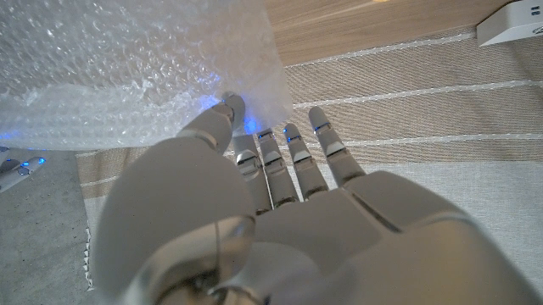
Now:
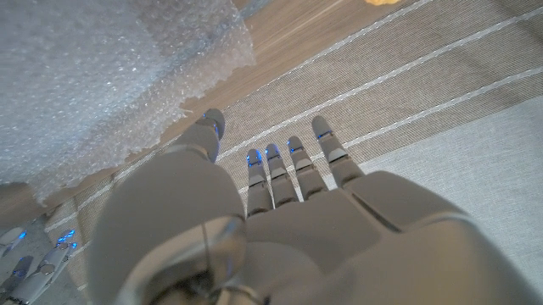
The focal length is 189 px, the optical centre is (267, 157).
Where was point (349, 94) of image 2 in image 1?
[358, 99]
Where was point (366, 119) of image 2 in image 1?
[366, 127]
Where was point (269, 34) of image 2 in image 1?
[298, 12]
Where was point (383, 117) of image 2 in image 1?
[382, 130]
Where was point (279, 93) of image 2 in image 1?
[298, 78]
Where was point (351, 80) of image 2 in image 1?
[364, 88]
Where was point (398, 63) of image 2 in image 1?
[410, 87]
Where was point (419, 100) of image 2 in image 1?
[419, 126]
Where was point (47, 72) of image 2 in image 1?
out of view
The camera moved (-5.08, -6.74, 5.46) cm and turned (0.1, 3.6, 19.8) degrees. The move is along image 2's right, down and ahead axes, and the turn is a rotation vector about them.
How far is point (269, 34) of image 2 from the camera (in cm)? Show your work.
Same point in image 1: (298, 12)
Lens distortion: small, but non-square pixels can throw off triangulation
Estimated depth ≈ 26.9 cm
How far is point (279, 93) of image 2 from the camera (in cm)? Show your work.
Same point in image 1: (298, 78)
Lens distortion: small, but non-square pixels can throw off triangulation
Estimated depth ≈ 48.7 cm
